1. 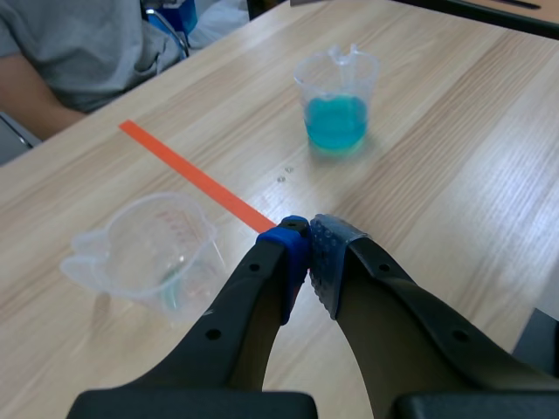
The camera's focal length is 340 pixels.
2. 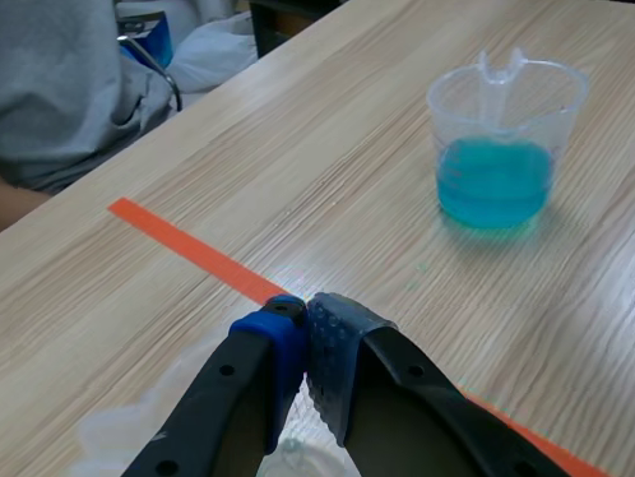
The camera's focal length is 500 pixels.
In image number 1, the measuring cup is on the left.
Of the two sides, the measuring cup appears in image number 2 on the right.
